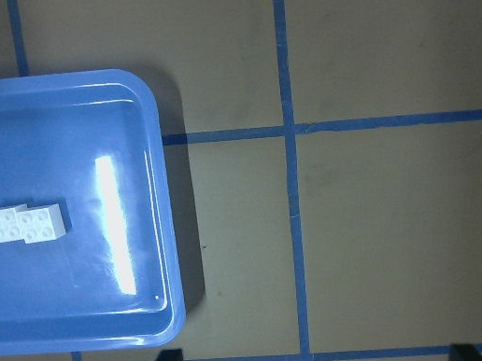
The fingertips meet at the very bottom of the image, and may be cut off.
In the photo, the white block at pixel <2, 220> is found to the left of the gripper.
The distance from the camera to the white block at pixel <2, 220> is 41.7 centimetres.
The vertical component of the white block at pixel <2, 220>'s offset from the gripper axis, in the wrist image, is 0.9 centimetres up.
